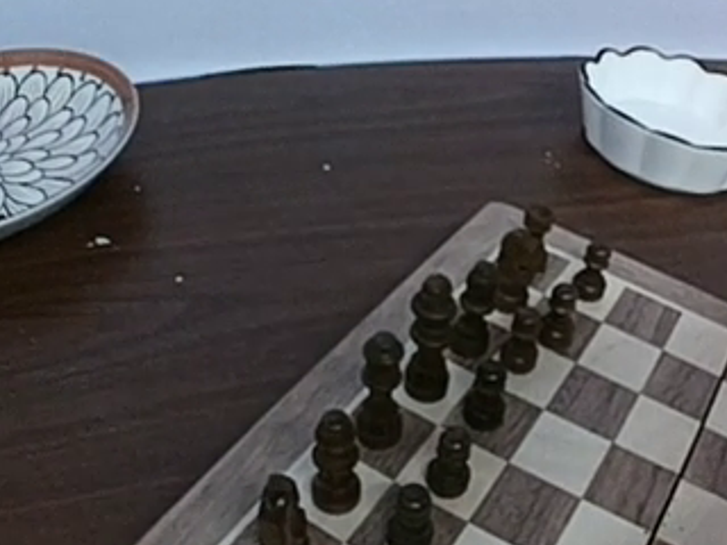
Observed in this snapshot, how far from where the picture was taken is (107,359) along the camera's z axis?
0.331m

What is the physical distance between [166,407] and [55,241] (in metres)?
0.135

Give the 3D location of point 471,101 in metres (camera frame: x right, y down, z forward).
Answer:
(0.074, -0.122, 0.530)

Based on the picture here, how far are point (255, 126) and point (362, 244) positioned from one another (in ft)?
0.450

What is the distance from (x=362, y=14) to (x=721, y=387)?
15.62 inches

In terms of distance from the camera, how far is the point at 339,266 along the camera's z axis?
384 millimetres

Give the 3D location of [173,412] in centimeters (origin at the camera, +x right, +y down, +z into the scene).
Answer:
(-8.0, 5.7, 31.1)

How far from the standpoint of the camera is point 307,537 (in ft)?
0.771

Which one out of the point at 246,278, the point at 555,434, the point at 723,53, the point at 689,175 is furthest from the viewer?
the point at 723,53

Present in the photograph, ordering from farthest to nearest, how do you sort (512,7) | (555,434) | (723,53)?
(723,53) > (512,7) > (555,434)

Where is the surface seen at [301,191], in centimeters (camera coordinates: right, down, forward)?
(-3.6, -4.5, 43.1)

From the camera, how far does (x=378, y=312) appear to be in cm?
32.6

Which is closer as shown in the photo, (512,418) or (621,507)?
(621,507)

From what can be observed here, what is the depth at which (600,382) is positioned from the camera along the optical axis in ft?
0.977

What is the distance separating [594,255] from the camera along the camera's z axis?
0.323 meters

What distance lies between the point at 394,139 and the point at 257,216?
11.4 centimetres

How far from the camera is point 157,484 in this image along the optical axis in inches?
11.16

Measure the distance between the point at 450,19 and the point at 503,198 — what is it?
0.219 meters

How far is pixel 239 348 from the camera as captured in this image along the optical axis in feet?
1.113

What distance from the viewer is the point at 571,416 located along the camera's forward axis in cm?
28.5

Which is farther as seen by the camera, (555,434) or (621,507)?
(555,434)

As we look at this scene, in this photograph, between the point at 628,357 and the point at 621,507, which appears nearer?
the point at 621,507

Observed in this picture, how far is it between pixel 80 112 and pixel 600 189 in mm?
330
